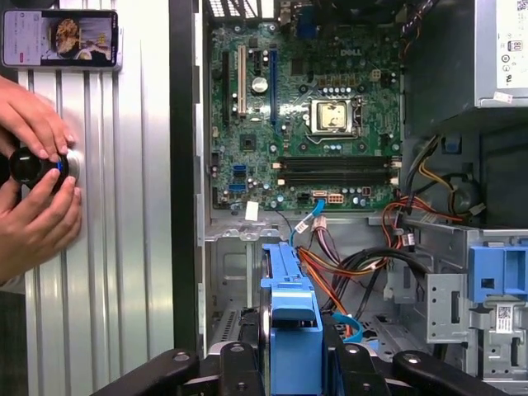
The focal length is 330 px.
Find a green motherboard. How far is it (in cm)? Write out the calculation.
Pixel: (305, 131)
Edges: (212, 116), (400, 117)
Size in pixels = sqrt((400 - 212)^2 + (117 - 116)^2) = 188 px
True size: about 24.3 cm
Distance = focal length * true size / size in pixels = 330 * 24.3 / 188 = 42.7 cm
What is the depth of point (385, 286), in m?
0.384
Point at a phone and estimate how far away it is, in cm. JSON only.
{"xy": [50, 39], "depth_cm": 43.6}
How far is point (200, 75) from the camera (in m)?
0.276
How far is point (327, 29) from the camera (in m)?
0.414
